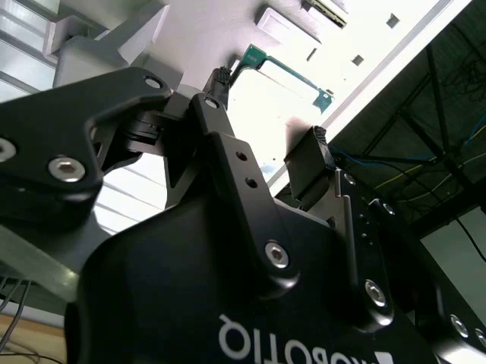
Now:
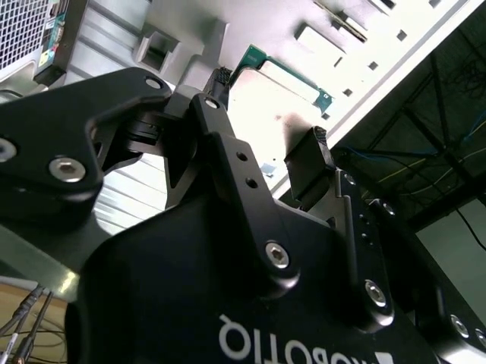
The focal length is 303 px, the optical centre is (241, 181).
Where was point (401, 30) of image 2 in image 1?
[392, 15]
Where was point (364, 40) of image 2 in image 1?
[342, 25]
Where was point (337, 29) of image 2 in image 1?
[307, 10]
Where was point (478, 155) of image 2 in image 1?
[479, 161]
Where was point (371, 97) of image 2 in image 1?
[356, 99]
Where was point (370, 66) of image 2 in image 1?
[354, 60]
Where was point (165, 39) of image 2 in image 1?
[86, 24]
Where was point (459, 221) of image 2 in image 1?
[459, 231]
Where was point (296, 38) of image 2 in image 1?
[256, 23]
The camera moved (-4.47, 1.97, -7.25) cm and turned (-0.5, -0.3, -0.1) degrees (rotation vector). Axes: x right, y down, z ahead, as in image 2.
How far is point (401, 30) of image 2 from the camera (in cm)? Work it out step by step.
Match in image 1: (392, 15)
Lens distortion: small
Corrected for the turn = (392, 15) rotated by (0.5, 0.3, 0.1) degrees = (395, 11)
Shift in y = 11 - 30 = -19 px
Pixels from centre = 11 - 181 = -170 px
Depth = (focal length * move down - pixels from centre * move ahead) / shift = (303 * 1.97 - (-170) * (-7.25)) / (-19) = (596.91 - 1232.5) / (-19) = -635.59 / (-19) = 33.5 cm
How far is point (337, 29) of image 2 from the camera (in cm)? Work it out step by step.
Match in image 1: (307, 10)
Lens distortion: small
Corrected for the turn = (307, 10) rotated by (0.5, 0.3, 0.1) degrees = (309, 6)
Shift in x = 309 - 337 = -28 px
Pixels from centre = 309 - 241 = 68 px
Depth = (focal length * move right - pixels from centre * move ahead) / shift = (303 * (-4.47) - 68 * (-7.25)) / (-28) = (-1354.41 - (-493)) / (-28) = -861.41 / (-28) = 30.8 cm
